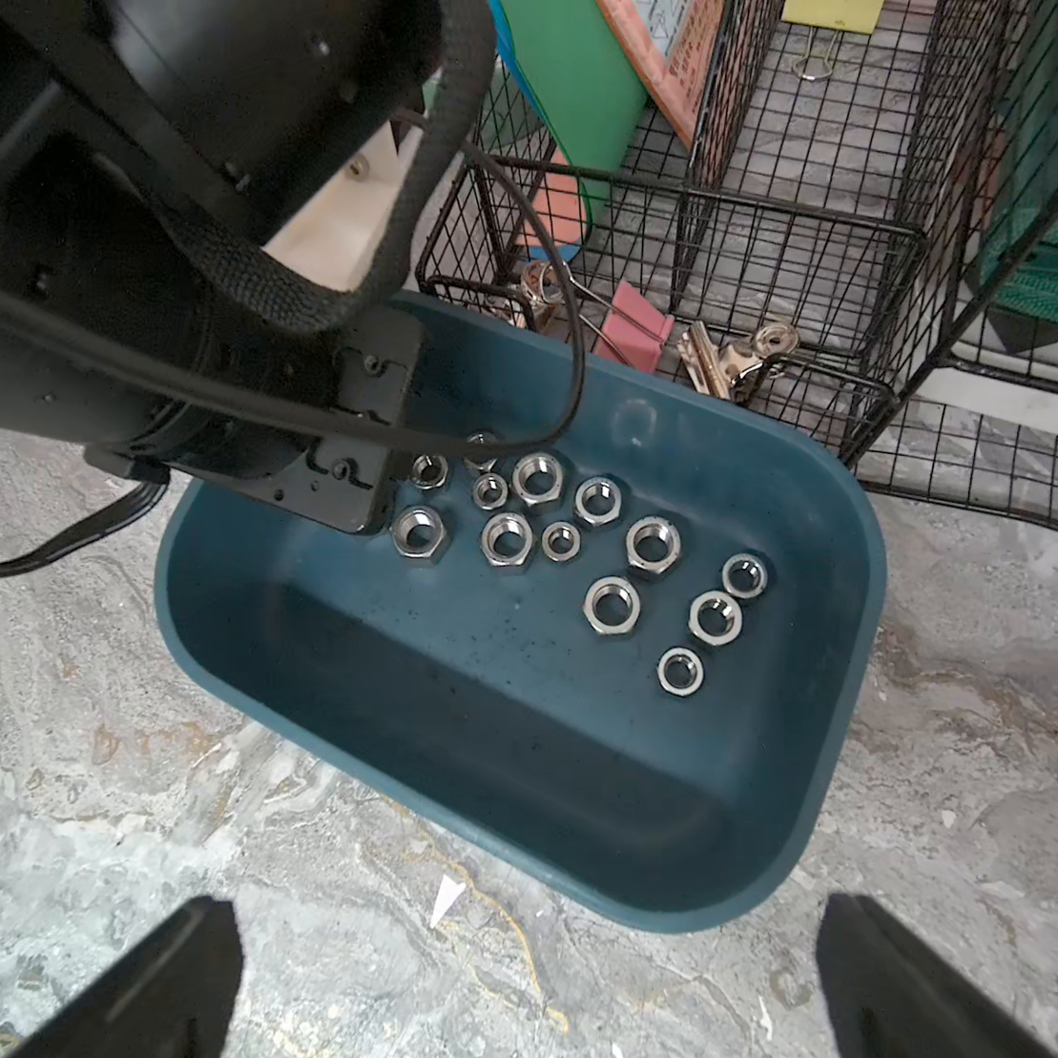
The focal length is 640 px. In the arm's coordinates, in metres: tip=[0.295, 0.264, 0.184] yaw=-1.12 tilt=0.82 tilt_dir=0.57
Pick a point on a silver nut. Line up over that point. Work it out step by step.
Silver nut: at (611, 602)
Spot straight below the gripper: (589, 857)
Error right in the image ≈ 0.012 m
Error up in the image ≈ 0.098 m
Image right, in the arm's axes = (cos(yaw), sin(yaw)) = (cos(-1.12), sin(-1.12)) = (0.436, -0.900)
Image up, in the arm's axes = (-sin(yaw), cos(yaw)) = (0.900, 0.436)
Move = error right × image right + error up × image up = 0.012 × (0.436, -0.900) + 0.098 × (0.900, 0.436) = (0.093, 0.032) m
Goal = tip + move = (0.295, 0.264) + (0.093, 0.032) = (0.388, 0.296) m
Distance to move = √(0.093² + 0.032²) = 0.098 m
Already lined up (within 0.02 m)? 0.098 ≥ 0.02, so no
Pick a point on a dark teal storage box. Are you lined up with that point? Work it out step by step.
Dark teal storage box: at (440, 677)
Spot straight below the gripper: (589, 857)
Error right in the image ≈ -0.064 m
Error up in the image ≈ 0.068 m
Image right, in the arm's axes = (cos(yaw), sin(yaw)) = (cos(-1.12), sin(-1.12)) = (0.436, -0.900)
Image up, in the arm's axes = (-sin(yaw), cos(yaw)) = (0.900, 0.436)
Move = error right × image right + error up × image up = -0.064 × (0.436, -0.900) + 0.068 × (0.900, 0.436) = (0.033, 0.087) m
Goal = tip + move = (0.295, 0.264) + (0.033, 0.087) = (0.328, 0.351) m
Distance to move = √(0.033² + 0.087²) = 0.093 m
Lined up (within 0.02 m)? 0.093 ≥ 0.02, so no
